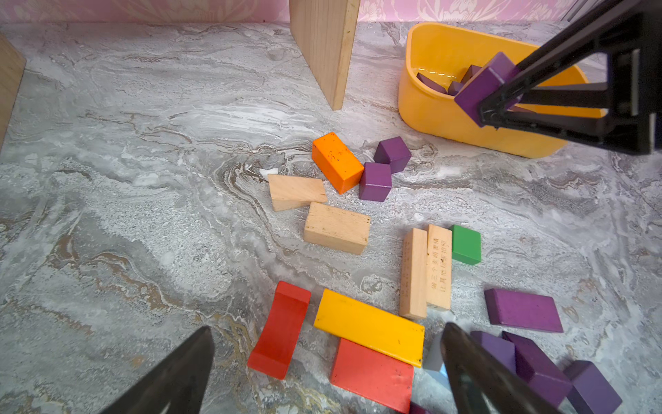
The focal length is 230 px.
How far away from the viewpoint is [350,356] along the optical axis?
0.181 meters

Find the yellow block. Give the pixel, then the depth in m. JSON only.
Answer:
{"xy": [369, 326], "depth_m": 0.192}

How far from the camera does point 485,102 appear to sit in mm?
157

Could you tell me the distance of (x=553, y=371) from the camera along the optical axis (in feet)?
0.607

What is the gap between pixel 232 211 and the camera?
0.802ft

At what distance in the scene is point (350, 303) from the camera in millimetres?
199

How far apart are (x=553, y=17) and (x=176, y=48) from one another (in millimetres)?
856

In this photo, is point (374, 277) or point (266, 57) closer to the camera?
point (374, 277)

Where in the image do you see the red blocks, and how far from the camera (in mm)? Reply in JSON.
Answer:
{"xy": [372, 372], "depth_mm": 178}

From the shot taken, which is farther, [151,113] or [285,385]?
[151,113]

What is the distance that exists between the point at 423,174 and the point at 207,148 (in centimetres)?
26.7

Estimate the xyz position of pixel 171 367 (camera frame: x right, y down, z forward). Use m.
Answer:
(-0.049, 0.048, 0.072)

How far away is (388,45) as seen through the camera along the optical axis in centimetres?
42.4

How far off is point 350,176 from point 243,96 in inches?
7.82

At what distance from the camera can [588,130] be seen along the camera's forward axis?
0.417 feet

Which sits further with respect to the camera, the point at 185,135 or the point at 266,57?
the point at 266,57

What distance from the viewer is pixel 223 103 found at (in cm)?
31.6

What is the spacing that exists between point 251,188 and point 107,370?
0.581 feet

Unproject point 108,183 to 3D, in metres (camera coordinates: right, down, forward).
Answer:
(-0.232, -0.020, 0.244)
